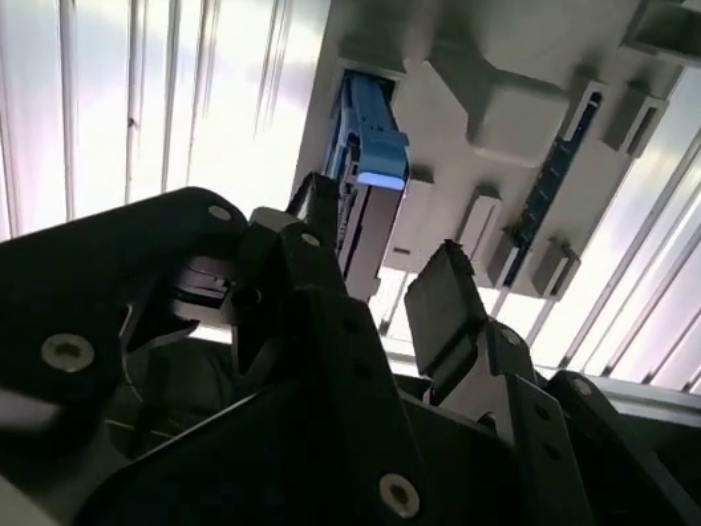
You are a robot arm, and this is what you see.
point column 355, row 347 distance to camera ... 84 mm
point column 456, row 360 or point column 341, row 13 farther away ... point column 341, row 13
range to point column 620, row 435 ... 103 mm
